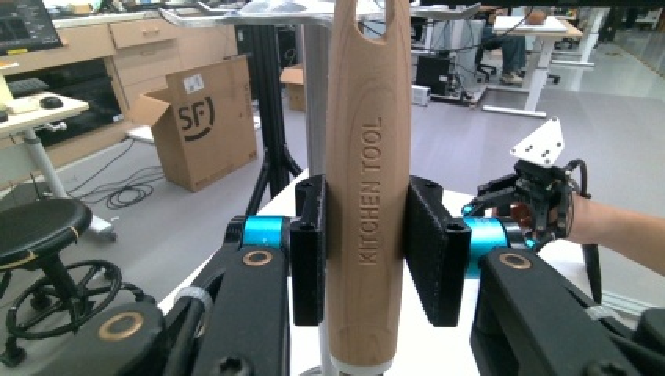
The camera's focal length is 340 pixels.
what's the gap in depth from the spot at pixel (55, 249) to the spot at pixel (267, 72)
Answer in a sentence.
The front-to-back separation from the spot at pixel (55, 249) back to the spot at pixel (267, 72) is 1.4 feet.
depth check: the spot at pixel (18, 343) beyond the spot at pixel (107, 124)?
no
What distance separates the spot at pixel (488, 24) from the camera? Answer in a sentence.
The distance from the camera to the spot at pixel (488, 24) comes out to 10.7 feet.
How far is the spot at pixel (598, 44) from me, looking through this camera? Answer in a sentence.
Relative to the camera, the spot at pixel (598, 44) sits at a depth of 16.9 feet.
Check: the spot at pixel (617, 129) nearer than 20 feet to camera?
yes
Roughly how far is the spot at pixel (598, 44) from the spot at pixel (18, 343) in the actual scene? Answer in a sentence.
A straight line from the spot at pixel (598, 44) to the spot at pixel (18, 343) would be 23.1 feet long.
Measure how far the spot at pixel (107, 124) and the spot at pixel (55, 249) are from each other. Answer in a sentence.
As the crow flies, the spot at pixel (107, 124) to the spot at pixel (55, 249) is 5.9 feet.
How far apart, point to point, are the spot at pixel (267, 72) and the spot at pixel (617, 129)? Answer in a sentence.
Going straight from the spot at pixel (267, 72) to the spot at pixel (617, 129) covers 9.2 feet.
